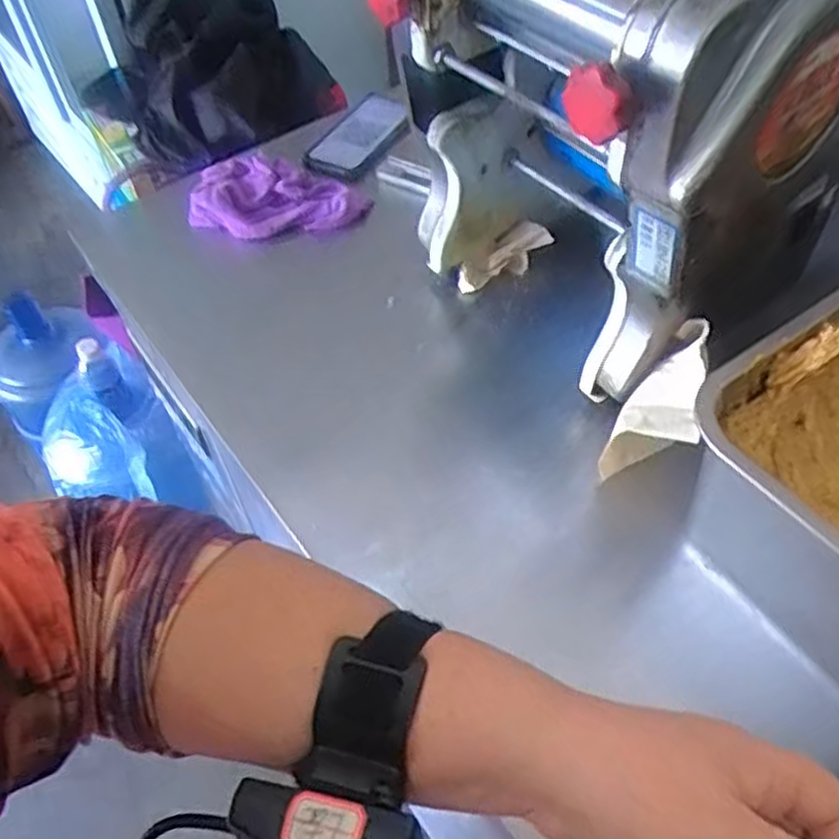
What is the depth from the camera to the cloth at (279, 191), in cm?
90.6
